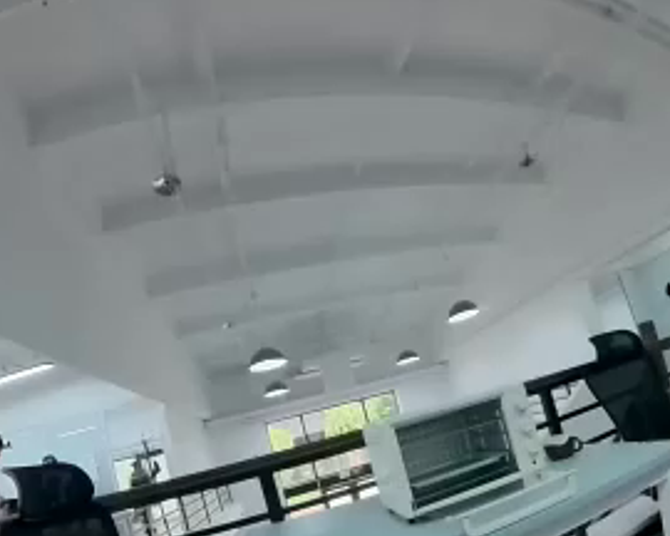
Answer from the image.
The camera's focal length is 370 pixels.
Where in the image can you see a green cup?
no green cup in this image
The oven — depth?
roughly 1.05 m
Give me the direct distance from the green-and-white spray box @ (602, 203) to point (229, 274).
not in view
